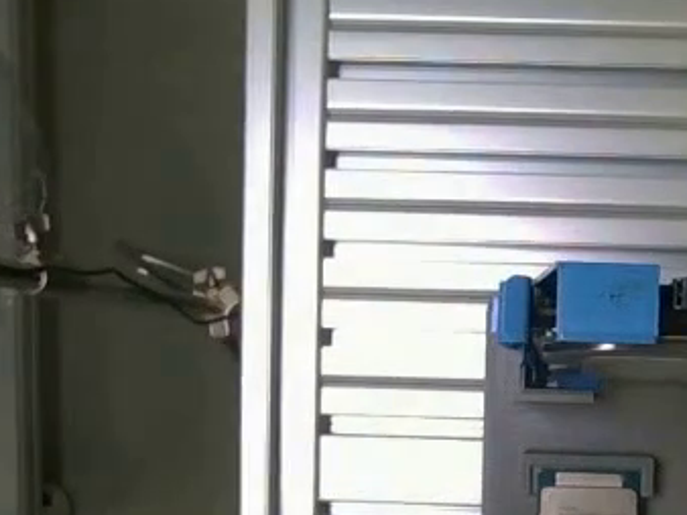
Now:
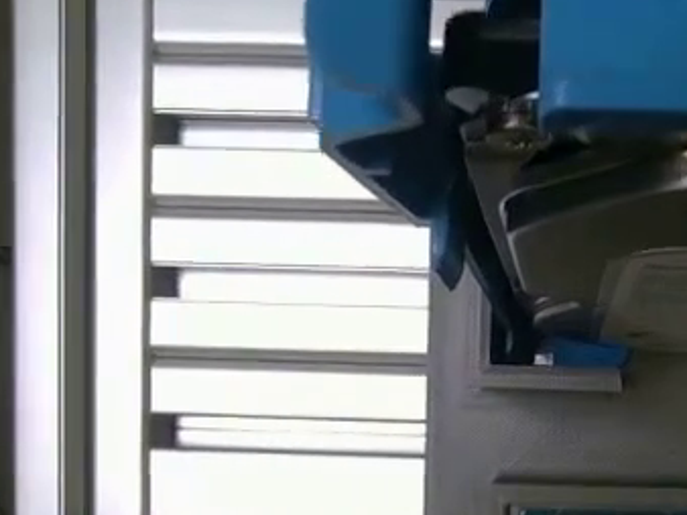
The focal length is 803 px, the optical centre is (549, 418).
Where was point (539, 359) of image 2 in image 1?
[550, 384]
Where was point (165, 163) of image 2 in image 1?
[330, 268]
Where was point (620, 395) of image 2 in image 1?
[595, 404]
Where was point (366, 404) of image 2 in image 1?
[448, 408]
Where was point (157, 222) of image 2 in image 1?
[325, 302]
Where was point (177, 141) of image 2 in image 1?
[337, 254]
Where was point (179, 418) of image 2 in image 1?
[333, 417]
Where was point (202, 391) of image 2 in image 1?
[350, 401]
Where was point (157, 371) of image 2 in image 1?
[324, 390]
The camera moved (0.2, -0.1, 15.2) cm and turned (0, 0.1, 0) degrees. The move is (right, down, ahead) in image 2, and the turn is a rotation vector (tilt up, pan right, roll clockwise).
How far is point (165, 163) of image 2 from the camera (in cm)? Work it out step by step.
Match in image 1: (330, 268)
Lens distortion: small
With the camera's turn undone = (330, 268) rotated by (0, -0.1, 0) degrees = (328, 268)
Disparity in x = 328 - 165 = 163 px
Pixels from centre = 328 - 549 = -221 px
Depth = (focal length * move right - pixels from centre * move ahead) / disparity = (803 * 0.2 - (-221) * 15.2) / 163 = (160.6 - (-3359.2)) / 163 = 3519.8 / 163 = 21.6 cm
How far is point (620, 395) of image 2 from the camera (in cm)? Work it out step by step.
Match in image 1: (595, 404)
Lens distortion: small
With the camera's turn undone = (595, 404) rotated by (0, -0.1, 0) degrees = (594, 404)
Disparity in x = 594 - 620 = -26 px
Pixels from centre = 594 - 549 = 45 px
Depth = (focal length * move right - pixels from centre * move ahead) / disparity = (803 * 0.2 - 45 * 15.2) / (-26) = (160.6 - 684) / (-26) = -523.4 / (-26) = 20.1 cm
